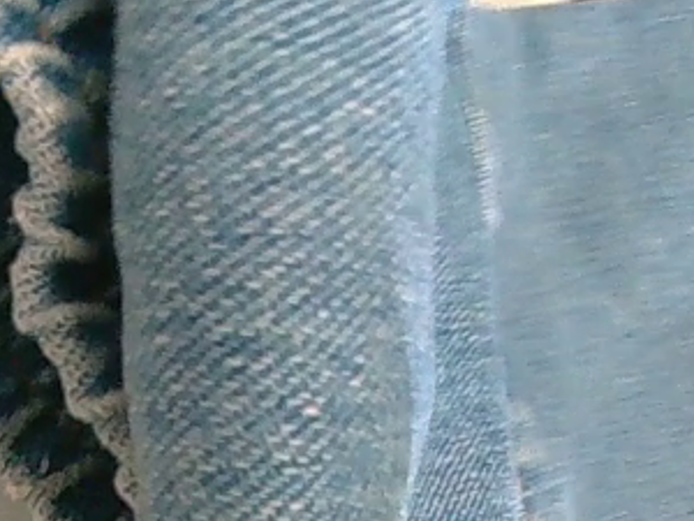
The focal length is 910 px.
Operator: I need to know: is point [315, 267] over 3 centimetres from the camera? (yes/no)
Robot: yes
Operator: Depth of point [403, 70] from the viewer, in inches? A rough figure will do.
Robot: ~3 inches
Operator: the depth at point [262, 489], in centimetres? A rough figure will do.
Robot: ~6 centimetres
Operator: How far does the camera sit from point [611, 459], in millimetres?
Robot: ~227 millimetres
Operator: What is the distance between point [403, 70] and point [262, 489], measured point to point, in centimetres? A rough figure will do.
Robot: ~3 centimetres
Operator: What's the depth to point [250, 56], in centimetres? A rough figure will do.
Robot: ~7 centimetres
